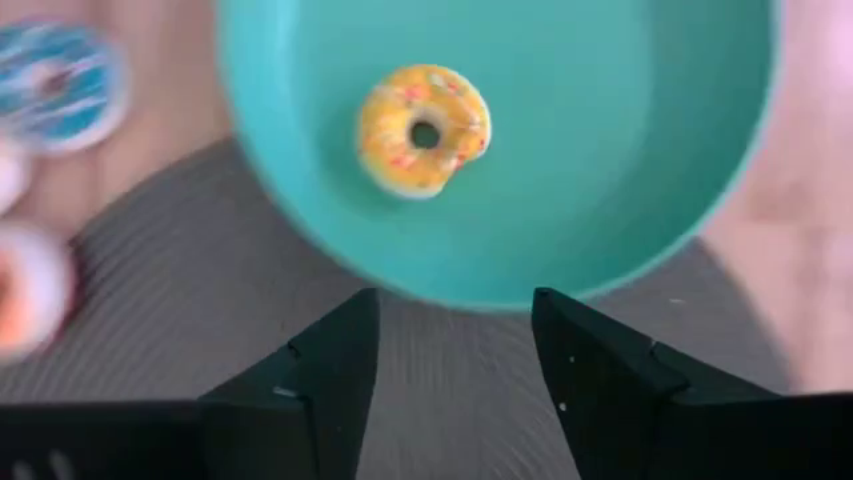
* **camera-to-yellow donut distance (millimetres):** 156
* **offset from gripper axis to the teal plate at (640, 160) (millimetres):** right: 76, then up: 24
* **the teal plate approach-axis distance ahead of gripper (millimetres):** 77
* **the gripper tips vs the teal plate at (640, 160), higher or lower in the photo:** lower
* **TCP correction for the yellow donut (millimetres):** left: 11, then up: 37
